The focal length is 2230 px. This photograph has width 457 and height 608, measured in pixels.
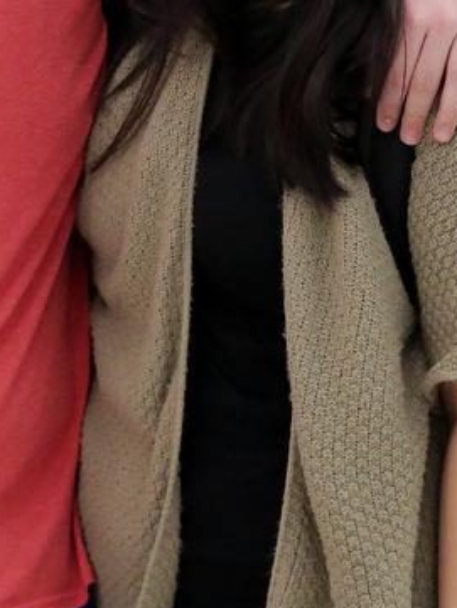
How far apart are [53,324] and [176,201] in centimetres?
24

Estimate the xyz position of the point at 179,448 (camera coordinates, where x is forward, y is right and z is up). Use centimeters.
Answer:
(249, -5, -16)

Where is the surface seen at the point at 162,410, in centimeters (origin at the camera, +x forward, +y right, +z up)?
(249, -7, -12)

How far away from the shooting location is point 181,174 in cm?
245

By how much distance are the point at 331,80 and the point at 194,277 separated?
0.28 m

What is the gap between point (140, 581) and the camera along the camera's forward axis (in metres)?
2.56

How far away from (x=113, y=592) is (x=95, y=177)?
481 millimetres

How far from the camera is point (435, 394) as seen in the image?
2.42 metres

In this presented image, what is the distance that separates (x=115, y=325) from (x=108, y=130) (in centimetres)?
23

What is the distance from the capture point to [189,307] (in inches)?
96.9

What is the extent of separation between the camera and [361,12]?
2387 millimetres

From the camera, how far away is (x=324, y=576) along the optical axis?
2449 mm

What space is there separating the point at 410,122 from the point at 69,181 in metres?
0.44

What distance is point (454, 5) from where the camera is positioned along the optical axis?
2.36 meters

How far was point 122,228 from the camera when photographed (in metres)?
2.51

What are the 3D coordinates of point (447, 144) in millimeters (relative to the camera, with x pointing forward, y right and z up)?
(2326, 227, 166)

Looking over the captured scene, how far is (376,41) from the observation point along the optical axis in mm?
2358

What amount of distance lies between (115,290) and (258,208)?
0.21 meters
